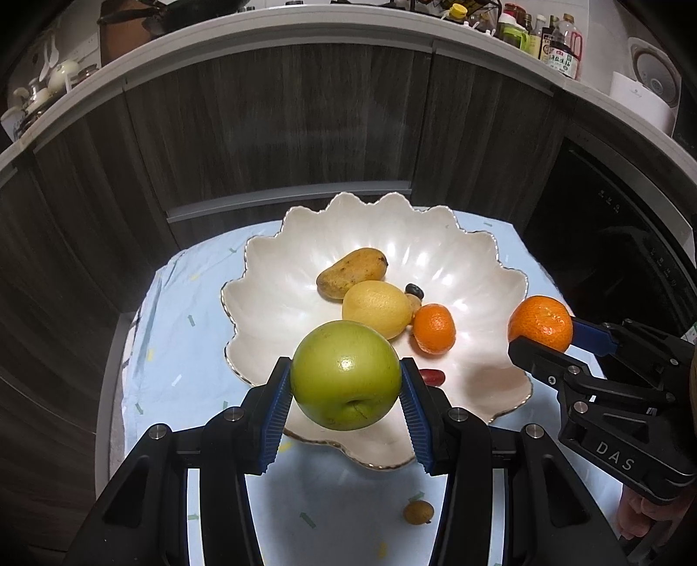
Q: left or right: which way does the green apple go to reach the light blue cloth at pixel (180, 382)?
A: left
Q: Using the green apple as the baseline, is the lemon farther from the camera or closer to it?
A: farther
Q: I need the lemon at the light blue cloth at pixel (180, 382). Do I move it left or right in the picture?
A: left
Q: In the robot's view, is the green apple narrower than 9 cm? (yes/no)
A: yes
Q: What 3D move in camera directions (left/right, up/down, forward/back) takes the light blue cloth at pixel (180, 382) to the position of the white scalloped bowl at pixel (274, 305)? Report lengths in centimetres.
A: right by 9.2 cm / up by 7.5 cm / forward by 3.7 cm
